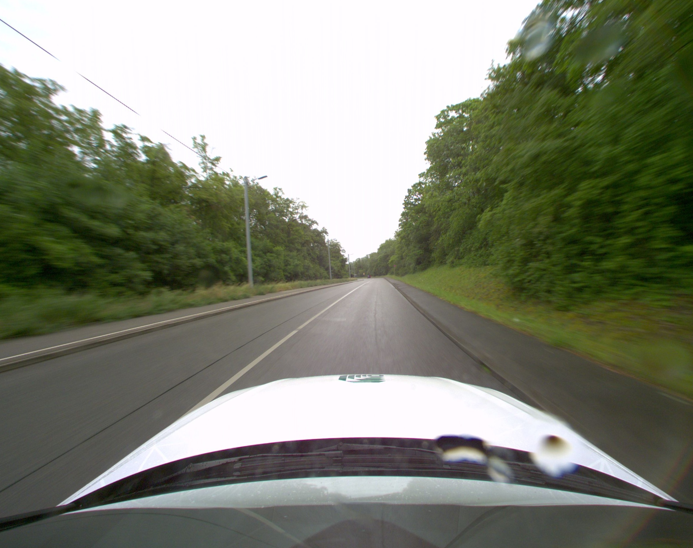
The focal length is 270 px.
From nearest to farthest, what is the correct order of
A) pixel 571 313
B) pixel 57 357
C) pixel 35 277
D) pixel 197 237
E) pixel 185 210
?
pixel 57 357 < pixel 571 313 < pixel 35 277 < pixel 197 237 < pixel 185 210

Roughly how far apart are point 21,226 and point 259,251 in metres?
20.6

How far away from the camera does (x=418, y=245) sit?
43.8 metres

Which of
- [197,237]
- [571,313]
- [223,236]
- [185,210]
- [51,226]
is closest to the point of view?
[571,313]

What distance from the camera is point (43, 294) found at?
8.77m

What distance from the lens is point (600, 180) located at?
6.82 m

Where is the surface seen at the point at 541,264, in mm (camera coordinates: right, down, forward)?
(6228, -297, 8499)

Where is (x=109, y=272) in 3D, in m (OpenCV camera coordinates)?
(-9.72, -0.06, 11.71)

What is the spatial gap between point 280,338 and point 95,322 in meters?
6.66

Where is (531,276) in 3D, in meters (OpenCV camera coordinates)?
(6.44, 0.07, 9.30)

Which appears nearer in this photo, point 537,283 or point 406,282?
point 537,283

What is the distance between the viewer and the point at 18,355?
5.19m

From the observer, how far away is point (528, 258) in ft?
33.0

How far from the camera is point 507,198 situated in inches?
488

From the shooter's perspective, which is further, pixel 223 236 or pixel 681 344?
pixel 223 236

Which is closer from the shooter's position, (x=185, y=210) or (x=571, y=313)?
(x=571, y=313)

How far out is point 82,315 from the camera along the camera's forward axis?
8.74 m

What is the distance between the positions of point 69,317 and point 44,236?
11.4 feet

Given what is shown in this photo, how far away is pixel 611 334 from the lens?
5486 mm

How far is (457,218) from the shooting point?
76.3 feet

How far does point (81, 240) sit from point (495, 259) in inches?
724

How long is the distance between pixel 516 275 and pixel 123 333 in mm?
12441

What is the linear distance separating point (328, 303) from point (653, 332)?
11.0 meters
